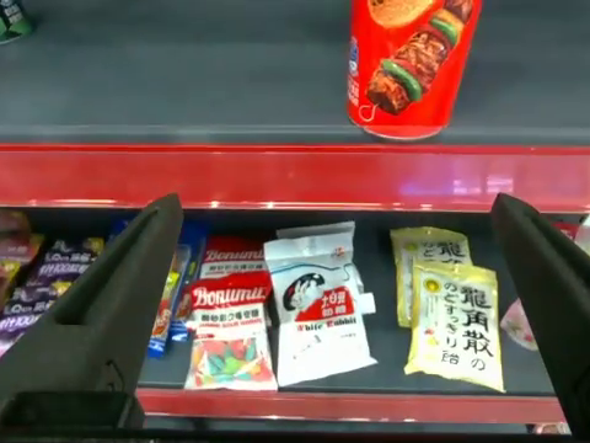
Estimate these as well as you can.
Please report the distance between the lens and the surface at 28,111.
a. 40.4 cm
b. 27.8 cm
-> b
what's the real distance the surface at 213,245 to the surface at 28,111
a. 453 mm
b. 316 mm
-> a
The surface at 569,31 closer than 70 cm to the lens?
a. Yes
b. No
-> a
